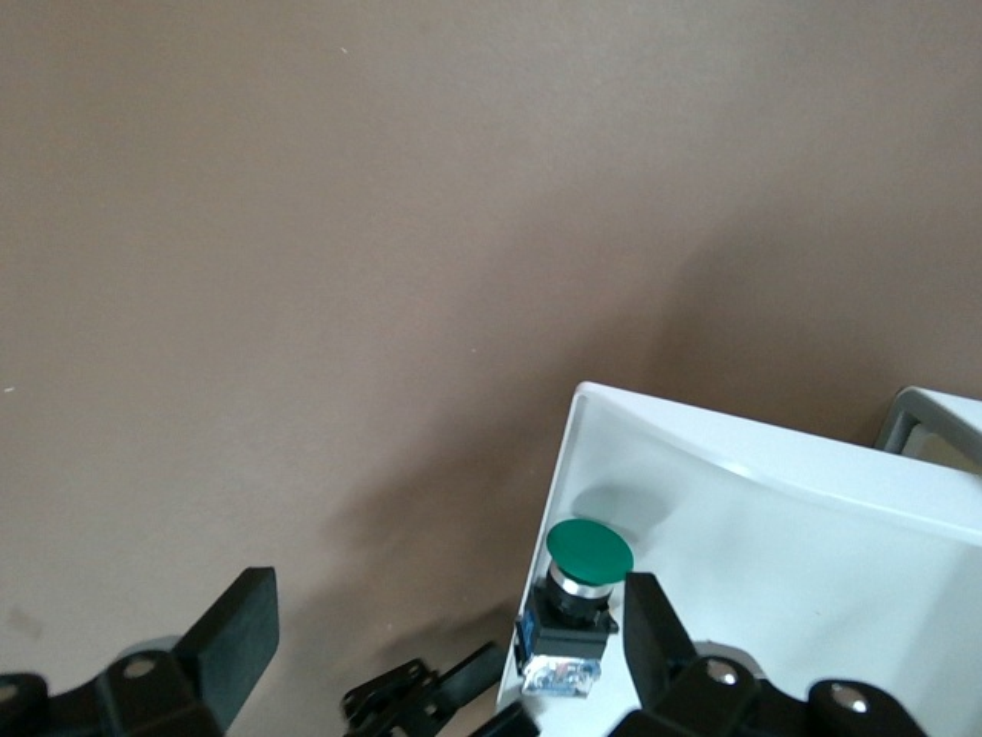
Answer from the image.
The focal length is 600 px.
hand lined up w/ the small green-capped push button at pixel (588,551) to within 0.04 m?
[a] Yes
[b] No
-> [b] No
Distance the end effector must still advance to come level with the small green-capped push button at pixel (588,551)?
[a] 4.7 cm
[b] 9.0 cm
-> [b] 9.0 cm
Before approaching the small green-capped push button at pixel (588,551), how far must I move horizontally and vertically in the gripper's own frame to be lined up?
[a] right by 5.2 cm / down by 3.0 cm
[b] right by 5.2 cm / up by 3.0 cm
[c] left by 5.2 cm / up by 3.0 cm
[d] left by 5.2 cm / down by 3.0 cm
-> [a] right by 5.2 cm / down by 3.0 cm
